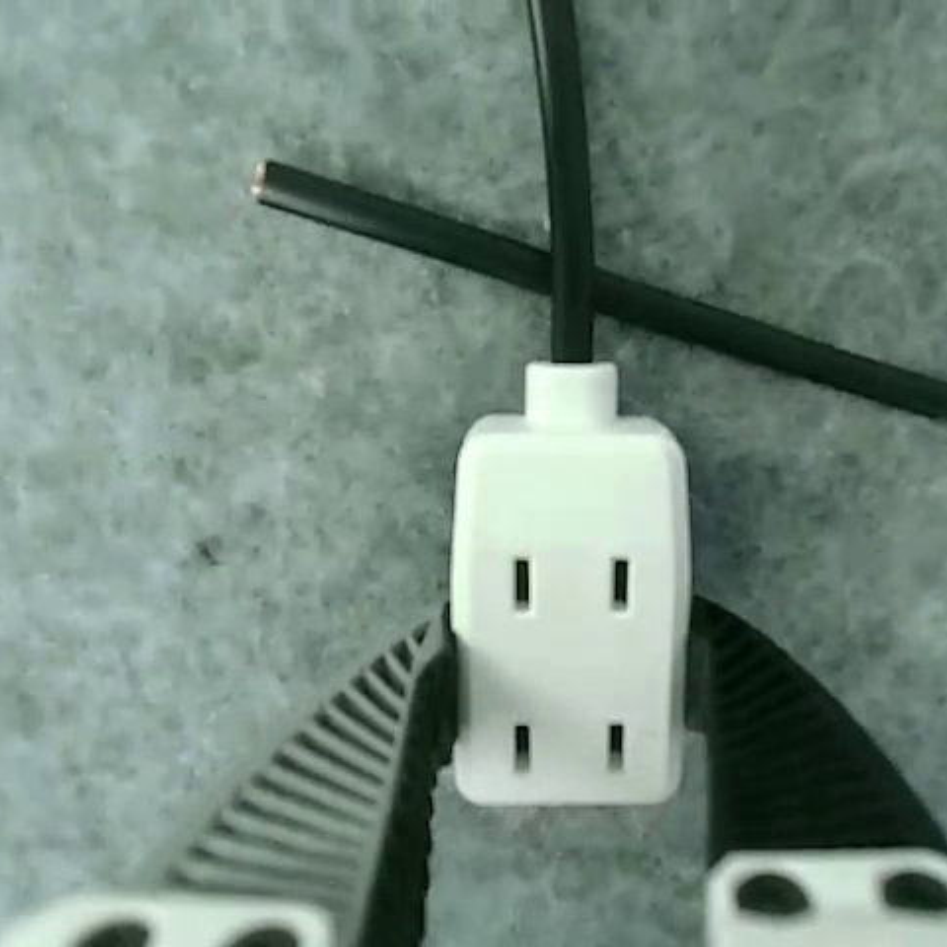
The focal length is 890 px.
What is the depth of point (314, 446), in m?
0.12
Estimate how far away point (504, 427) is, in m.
0.11
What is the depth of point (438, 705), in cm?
10.3
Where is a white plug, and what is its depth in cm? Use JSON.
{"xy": [571, 551], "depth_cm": 10.7}
